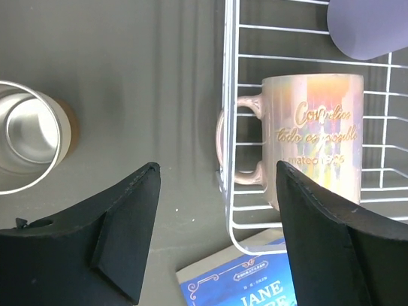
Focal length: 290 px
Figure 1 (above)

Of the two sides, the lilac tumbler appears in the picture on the right.
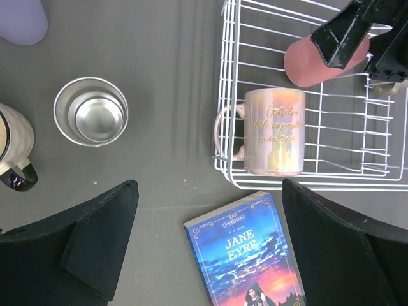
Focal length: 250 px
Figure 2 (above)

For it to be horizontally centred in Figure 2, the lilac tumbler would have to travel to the right.
